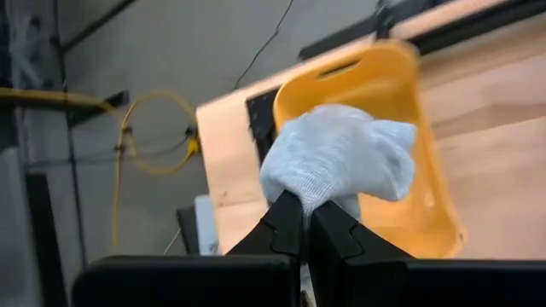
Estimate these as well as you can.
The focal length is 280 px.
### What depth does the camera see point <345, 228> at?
0.07 metres

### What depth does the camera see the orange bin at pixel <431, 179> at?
0.28 metres

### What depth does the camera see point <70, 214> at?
2.17 metres

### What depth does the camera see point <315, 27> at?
1.21 metres

